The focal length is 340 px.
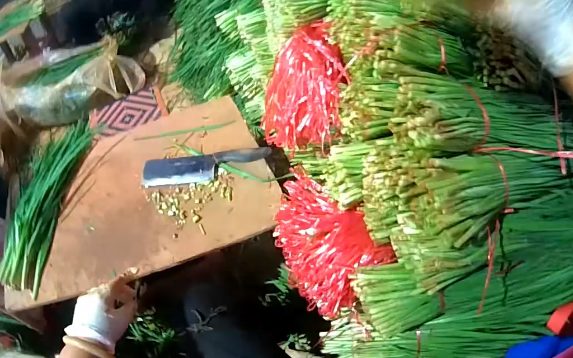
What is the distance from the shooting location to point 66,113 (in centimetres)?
126.1

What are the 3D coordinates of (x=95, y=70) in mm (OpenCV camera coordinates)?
(-799, -434, 1222)

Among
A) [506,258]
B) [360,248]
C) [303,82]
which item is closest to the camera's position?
[506,258]

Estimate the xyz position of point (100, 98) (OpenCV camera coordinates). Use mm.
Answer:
(-787, -323, 1276)

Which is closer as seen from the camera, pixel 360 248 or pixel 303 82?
pixel 360 248

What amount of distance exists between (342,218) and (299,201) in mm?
76

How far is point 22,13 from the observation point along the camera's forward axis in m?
1.35

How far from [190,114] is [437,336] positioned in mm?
732

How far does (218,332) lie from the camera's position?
0.47 metres

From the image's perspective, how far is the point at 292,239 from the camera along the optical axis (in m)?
0.54

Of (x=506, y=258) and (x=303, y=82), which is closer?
(x=506, y=258)

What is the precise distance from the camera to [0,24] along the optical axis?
1.28 meters

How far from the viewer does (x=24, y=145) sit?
126.8cm

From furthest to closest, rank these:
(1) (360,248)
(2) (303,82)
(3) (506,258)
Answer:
(2) (303,82) > (1) (360,248) > (3) (506,258)

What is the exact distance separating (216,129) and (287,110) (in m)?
0.27

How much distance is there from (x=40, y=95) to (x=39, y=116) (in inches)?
3.80

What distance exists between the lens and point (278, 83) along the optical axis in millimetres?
572

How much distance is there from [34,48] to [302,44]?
6.110 feet

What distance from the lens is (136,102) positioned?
1022mm

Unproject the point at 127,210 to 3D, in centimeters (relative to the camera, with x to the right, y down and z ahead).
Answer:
(-33.2, 7.4, 66.8)

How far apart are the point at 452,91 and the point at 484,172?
10.0cm

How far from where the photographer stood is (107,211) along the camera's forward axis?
0.66 metres
